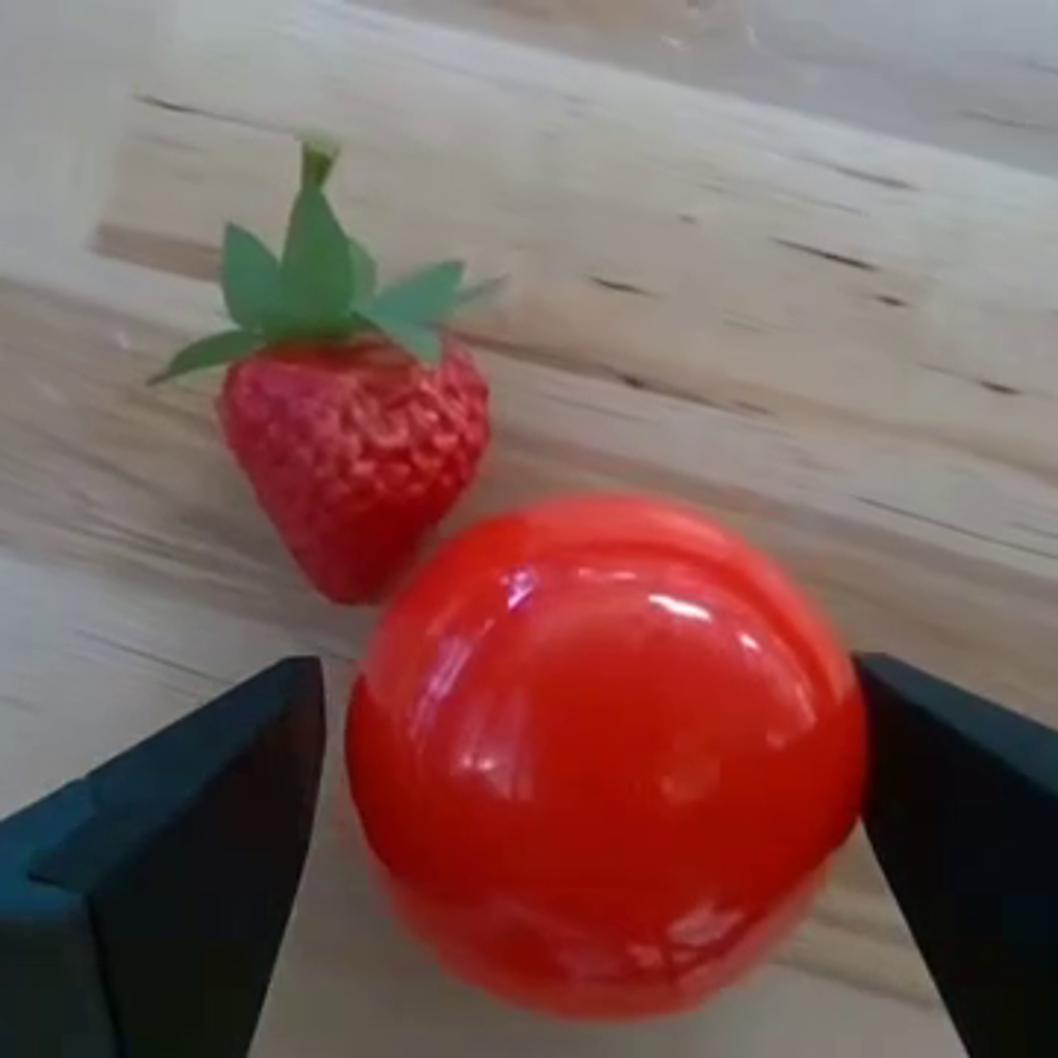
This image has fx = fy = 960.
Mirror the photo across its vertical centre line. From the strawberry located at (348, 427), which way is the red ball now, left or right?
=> Left.
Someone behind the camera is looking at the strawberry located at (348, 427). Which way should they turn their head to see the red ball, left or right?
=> Right.
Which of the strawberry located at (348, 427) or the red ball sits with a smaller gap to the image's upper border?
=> The strawberry.
